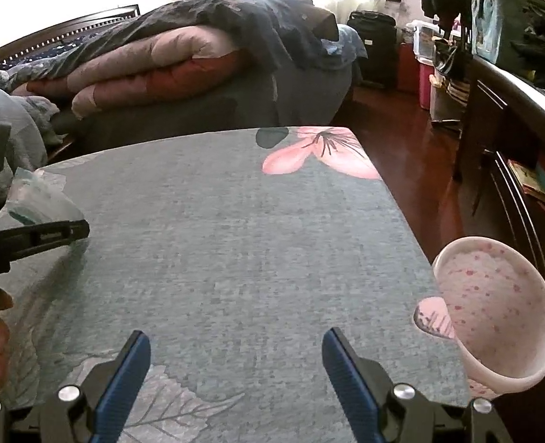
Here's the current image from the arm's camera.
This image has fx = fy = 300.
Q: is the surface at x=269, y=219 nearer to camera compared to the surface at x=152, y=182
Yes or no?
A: Yes.
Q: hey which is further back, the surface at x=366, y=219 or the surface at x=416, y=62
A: The surface at x=416, y=62.
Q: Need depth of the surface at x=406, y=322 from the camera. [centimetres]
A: 17.6cm.
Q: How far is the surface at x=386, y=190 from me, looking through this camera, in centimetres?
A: 29.3cm.
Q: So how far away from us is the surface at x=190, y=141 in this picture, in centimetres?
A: 40.9cm.
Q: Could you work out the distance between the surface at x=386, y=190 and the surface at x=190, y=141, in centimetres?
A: 27.7cm.
